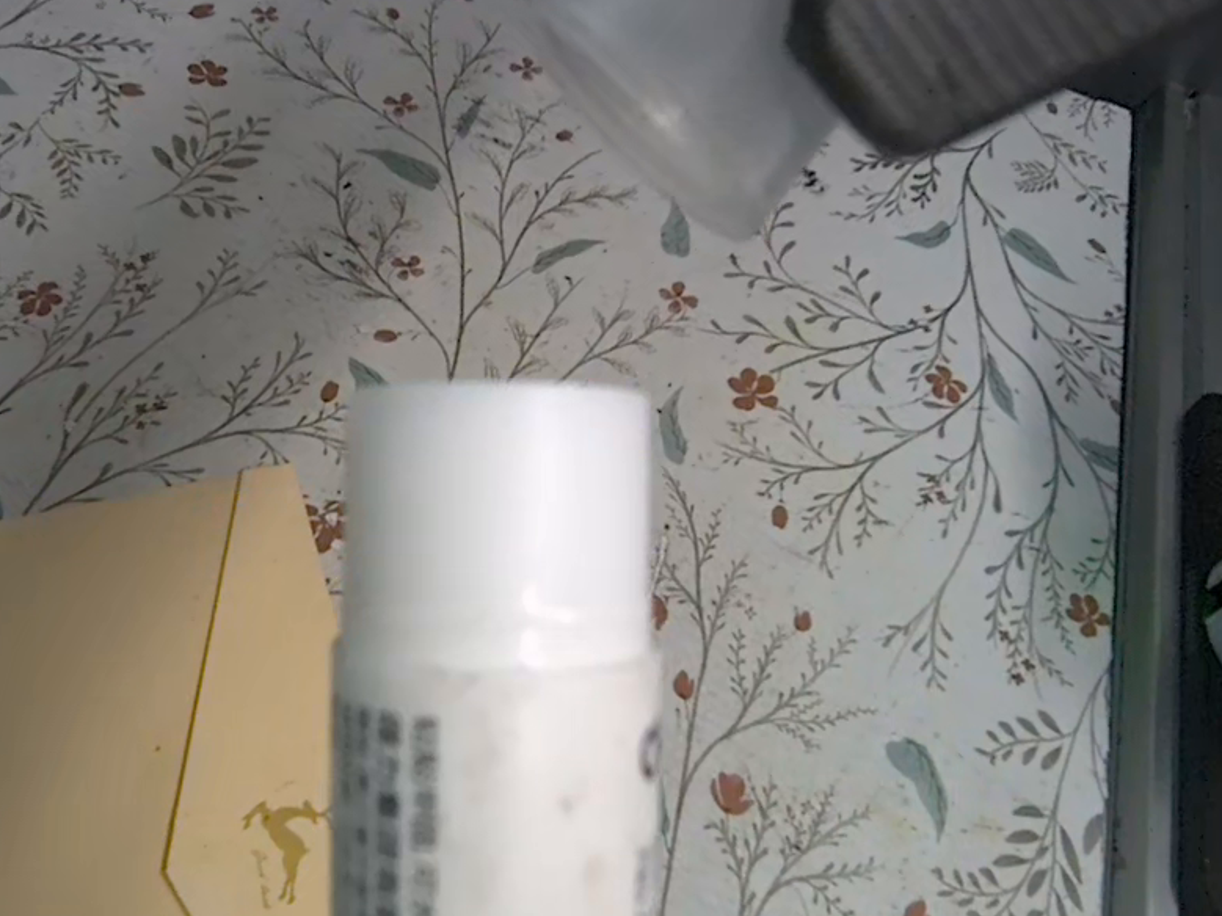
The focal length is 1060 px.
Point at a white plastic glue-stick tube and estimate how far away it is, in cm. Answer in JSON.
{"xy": [493, 670], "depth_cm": 7.0}
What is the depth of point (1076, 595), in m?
0.35
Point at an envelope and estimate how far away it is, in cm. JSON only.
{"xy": [127, 631], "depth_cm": 29.8}
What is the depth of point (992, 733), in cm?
32.3
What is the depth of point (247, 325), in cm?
36.5
